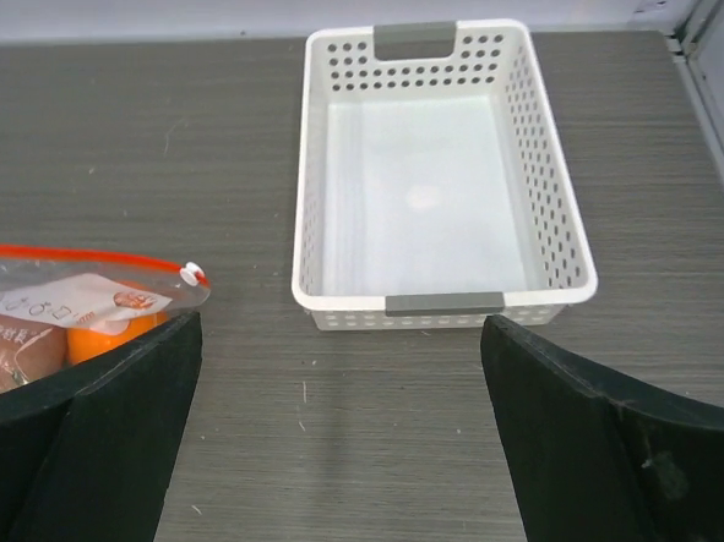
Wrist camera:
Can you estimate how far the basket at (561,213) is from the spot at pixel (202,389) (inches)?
Roughly 12.4 inches in a straight line.
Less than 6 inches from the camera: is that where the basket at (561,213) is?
No.
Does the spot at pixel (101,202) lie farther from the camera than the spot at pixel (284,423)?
Yes.
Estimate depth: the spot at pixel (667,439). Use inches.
Roughly 2.6 inches from the viewpoint.
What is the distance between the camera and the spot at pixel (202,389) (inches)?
15.2 inches from the camera.
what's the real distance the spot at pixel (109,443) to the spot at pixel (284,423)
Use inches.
I'd say 11.5 inches.
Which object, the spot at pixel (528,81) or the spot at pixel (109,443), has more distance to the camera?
The more distant is the spot at pixel (528,81).
